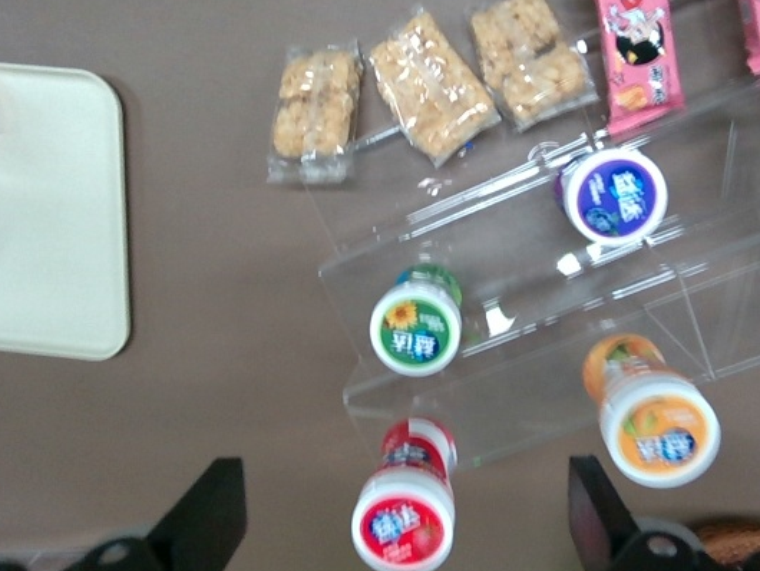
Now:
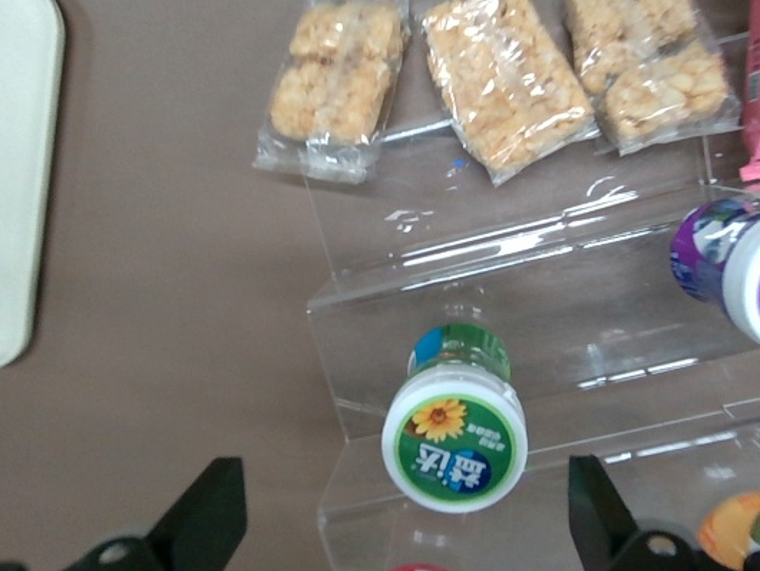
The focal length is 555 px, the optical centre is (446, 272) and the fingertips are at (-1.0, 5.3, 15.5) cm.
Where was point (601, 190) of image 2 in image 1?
[517, 157]
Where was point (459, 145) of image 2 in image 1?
[408, 143]
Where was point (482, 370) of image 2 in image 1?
[426, 282]
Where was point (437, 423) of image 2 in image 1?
[401, 317]
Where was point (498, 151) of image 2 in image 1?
[433, 143]
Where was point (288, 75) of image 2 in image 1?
[281, 113]
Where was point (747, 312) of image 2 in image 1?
[574, 218]
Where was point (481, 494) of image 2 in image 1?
[435, 358]
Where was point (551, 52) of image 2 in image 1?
[459, 67]
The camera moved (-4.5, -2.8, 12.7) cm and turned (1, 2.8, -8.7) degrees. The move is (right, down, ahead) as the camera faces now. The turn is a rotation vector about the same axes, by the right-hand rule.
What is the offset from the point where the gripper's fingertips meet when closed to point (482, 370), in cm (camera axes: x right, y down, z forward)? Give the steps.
In image 1: (426, 282)
Lens distortion: small
With the camera's turn undone = (426, 282) rotated by (-1, -2.8, 8.7) degrees = (397, 286)
Disparity in x = 397 − 482 = -85 px
Pixels from centre = 397 − 446 = -49 px
Depth = (focal length × move right − pixels from centre × move ahead) / disparity = (555 × (-4.5) − (-49) × 12.7) / (-85) = (-2497.5 − (-622.3)) / (-85) = -1875.2 / (-85) = 22.1 cm
Right of the camera = (x − centre x) × depth / focal length = (482 − 446) × 22.1 / 555 = 1.4 cm
Down from the camera = (y − centre y) × depth / focal length = (370 − 272) × 22.1 / 555 = 3.9 cm
From the fingertips = (right, down, depth) − fingertips = (1.4, 3.9, 22.1) − (-1.0, 5.3, 15.5) = (2.4, -1.4, 6.6) cm
Would closing now pinch that exact spot? no
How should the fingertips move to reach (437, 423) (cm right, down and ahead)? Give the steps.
In image 1: (401, 317)
Lens distortion: small
With the camera's turn undone = (401, 317) rotated by (-1, -2.8, 8.7) degrees = (366, 318)
Disparity in y = 318 − 423 = -105 px
Pixels from centre = 318 − 272 = 46 px
Depth = (focal length × move down − pixels from centre × move ahead) / disparity = (555 × (-2.8) − 46 × 12.7) / (-105) = (-1554 − 584.2) / (-105) = -2138.2 / (-105) = 20.4 cm
Right of the camera = (x − centre x) × depth / focal length = (437 − 446) × 20.4 / 555 = -0.3 cm
Down from the camera = (y − centre y) × depth / focal length = (423 − 272) × 20.4 / 555 = 5.6 cm
From the fingertips = (right, down, depth) − fingertips = (-0.3, 5.6, 20.4) − (-1.0, 5.3, 15.5) = (0.7, 0.3, 4.9) cm
Would closing now pinch that exact spot? no
